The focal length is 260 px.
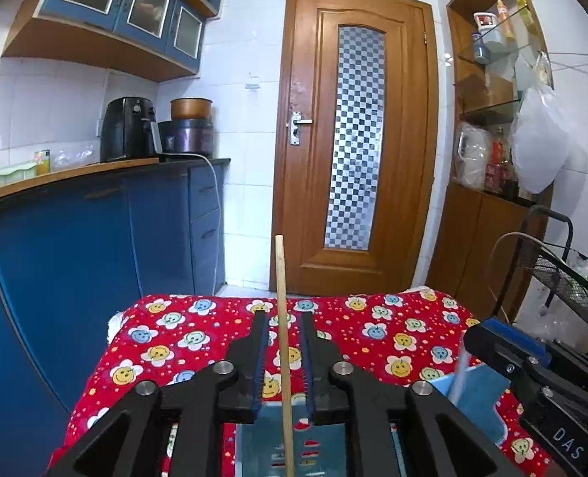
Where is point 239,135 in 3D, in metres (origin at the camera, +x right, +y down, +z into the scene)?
(-0.296, -0.572, 1.319)

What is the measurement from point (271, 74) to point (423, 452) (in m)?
1.50

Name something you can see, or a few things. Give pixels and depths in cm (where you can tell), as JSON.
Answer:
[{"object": "upright wooden chopstick", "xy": [279, 269]}, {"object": "red smiley-flower cloth", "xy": [374, 340], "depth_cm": 31.7}, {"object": "black wire rack", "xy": [573, 291]}, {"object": "light-blue utensil box", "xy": [246, 448]}]

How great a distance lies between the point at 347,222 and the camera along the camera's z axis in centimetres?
138.3

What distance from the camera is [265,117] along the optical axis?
127.4 centimetres

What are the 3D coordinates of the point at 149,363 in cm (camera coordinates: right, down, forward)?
(-16.6, 14.2, 23.5)

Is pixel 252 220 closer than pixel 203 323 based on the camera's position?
No

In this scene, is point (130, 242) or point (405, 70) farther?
point (405, 70)

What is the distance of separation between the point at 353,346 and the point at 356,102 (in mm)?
1247

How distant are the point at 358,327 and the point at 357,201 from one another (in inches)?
42.31

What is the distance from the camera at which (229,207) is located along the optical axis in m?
1.45

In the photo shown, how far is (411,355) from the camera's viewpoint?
0.935ft

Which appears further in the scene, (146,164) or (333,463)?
(146,164)

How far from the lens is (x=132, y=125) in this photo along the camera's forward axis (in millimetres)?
793

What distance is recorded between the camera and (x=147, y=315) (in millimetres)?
321

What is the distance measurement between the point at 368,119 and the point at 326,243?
2.377 feet

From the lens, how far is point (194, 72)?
46.21 inches

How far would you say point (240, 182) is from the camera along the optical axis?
1400 millimetres
